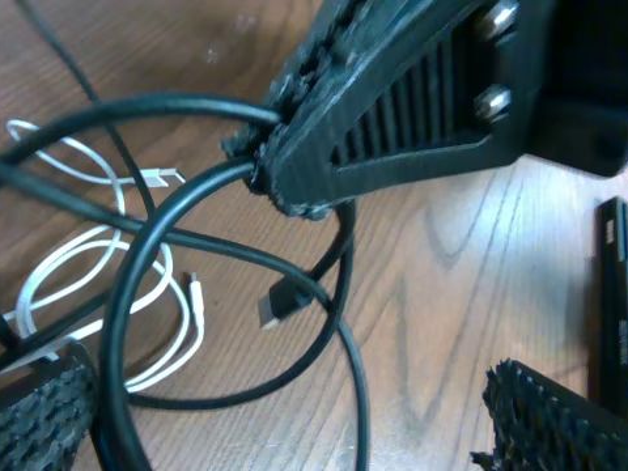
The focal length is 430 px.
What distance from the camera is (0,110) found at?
0.250 m

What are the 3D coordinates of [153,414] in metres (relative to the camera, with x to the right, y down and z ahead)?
(-0.083, 0.093, 0.216)

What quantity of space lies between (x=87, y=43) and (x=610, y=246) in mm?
527

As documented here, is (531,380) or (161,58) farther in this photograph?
(161,58)

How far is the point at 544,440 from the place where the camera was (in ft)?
0.238

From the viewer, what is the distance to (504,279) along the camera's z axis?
1.253ft

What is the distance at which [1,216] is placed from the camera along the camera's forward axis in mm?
224

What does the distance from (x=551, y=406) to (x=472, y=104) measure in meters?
0.069

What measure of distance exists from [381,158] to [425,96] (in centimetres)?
1.7

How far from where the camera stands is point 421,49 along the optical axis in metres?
0.090

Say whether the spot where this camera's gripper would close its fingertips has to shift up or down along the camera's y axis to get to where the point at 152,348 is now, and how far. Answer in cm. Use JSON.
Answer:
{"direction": "down", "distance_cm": 2.9}

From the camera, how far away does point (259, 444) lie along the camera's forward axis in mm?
232

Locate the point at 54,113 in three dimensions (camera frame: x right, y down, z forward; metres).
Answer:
(-0.168, -0.079, 0.264)

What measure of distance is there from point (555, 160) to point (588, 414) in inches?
2.92

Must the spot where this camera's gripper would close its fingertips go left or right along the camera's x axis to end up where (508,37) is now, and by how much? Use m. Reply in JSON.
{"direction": "right", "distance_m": 0.048}

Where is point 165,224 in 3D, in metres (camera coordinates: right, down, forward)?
(-0.030, -0.002, 0.084)

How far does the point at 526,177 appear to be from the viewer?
474 mm

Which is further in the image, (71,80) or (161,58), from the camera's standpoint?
(161,58)

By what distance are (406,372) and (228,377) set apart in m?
0.125

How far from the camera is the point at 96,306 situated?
22.1 centimetres

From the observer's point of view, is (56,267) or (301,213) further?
(56,267)

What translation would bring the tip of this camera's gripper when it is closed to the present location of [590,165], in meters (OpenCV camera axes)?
(0.079, -0.052, 0.021)

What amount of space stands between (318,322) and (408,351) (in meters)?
0.071

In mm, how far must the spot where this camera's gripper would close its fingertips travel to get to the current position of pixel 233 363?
161

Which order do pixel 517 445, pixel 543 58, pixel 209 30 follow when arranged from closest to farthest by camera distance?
1. pixel 517 445
2. pixel 543 58
3. pixel 209 30

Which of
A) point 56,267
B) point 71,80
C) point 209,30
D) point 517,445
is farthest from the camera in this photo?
point 209,30

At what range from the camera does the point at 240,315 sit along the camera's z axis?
26.0 centimetres
